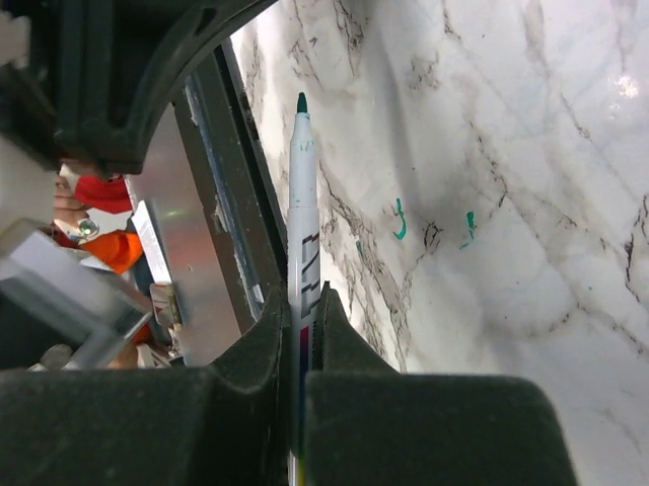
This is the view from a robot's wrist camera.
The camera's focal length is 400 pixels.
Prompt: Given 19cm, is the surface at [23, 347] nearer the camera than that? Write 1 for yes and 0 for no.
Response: 1

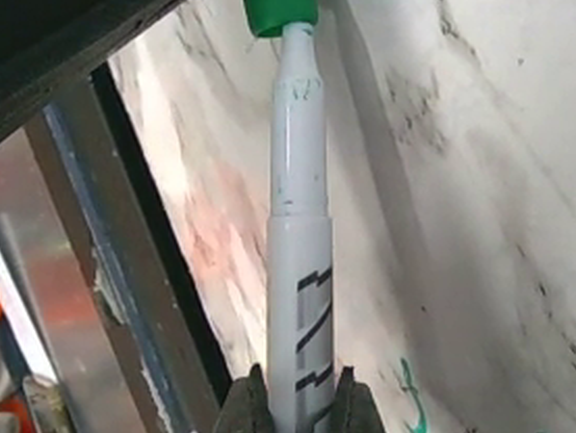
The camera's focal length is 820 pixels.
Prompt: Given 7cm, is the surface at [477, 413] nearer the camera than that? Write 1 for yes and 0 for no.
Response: 0

